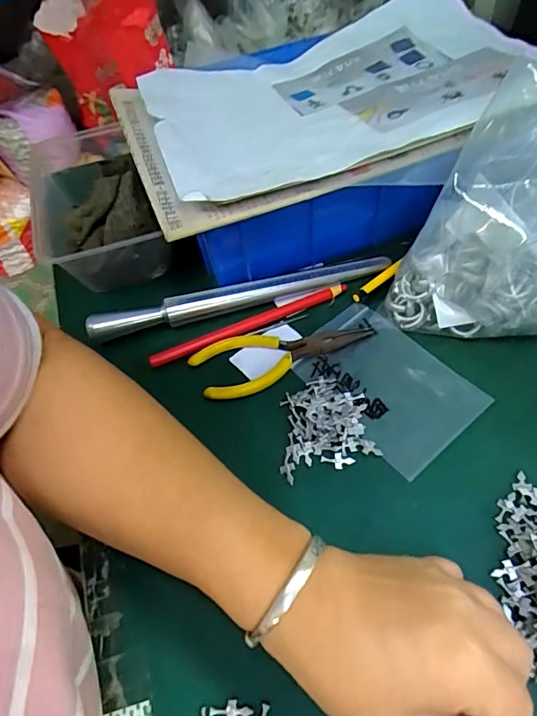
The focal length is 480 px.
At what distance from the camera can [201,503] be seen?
8.84 inches

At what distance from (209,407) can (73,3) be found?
205.4 centimetres

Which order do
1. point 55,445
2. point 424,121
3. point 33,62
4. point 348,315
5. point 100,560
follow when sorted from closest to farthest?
point 55,445
point 100,560
point 424,121
point 348,315
point 33,62

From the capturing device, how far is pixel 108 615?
270mm

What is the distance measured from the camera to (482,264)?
0.312 meters

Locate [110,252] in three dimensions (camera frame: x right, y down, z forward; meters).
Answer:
(-0.122, -0.082, 0.369)

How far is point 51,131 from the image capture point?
1741 mm

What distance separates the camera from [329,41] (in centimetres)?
43.1

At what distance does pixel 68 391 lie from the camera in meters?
0.239

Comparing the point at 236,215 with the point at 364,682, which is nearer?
the point at 364,682

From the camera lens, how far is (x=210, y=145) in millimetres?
362

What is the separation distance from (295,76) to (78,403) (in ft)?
1.184

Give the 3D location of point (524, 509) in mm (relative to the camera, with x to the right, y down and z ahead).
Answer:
(149, 88, 277)

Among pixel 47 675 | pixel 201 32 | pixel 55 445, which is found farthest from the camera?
pixel 201 32

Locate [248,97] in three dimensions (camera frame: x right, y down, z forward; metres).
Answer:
(-0.017, -0.223, 0.408)

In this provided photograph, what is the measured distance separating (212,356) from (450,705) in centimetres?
24.9

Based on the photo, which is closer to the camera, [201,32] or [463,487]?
[463,487]

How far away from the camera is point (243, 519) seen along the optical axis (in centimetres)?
22.4

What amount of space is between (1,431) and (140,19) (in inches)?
68.29

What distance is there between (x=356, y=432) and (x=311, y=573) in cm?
12.4

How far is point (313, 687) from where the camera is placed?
0.193 m

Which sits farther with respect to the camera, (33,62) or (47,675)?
(33,62)

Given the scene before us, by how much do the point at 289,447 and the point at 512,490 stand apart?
137 mm
